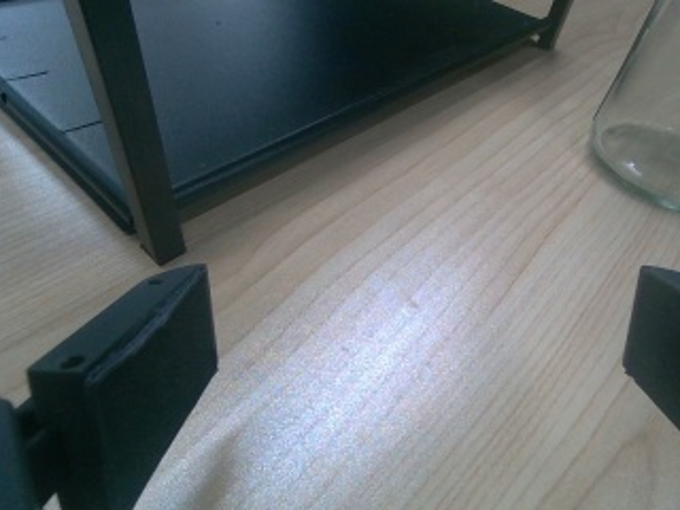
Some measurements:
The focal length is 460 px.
Looking at this photo, what's the depth of the surface at (632,400)?
=> 130 mm
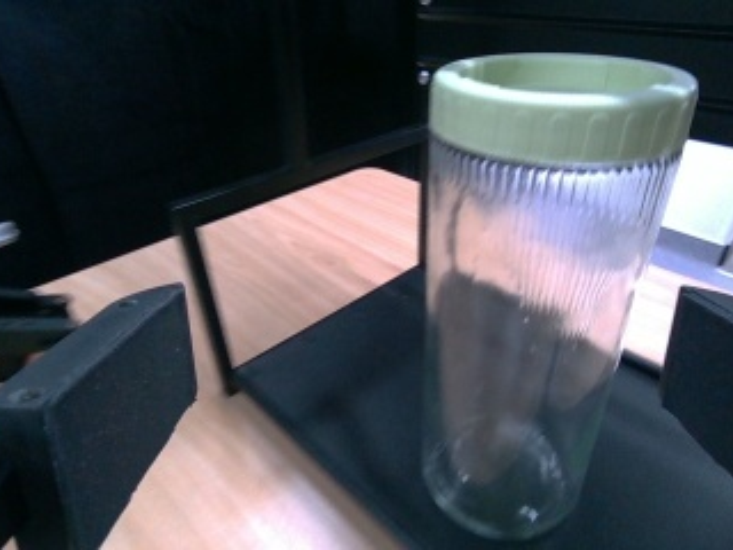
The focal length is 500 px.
Looking at this photo, what's the depth of the surface at (404,482)?
=> 261 mm
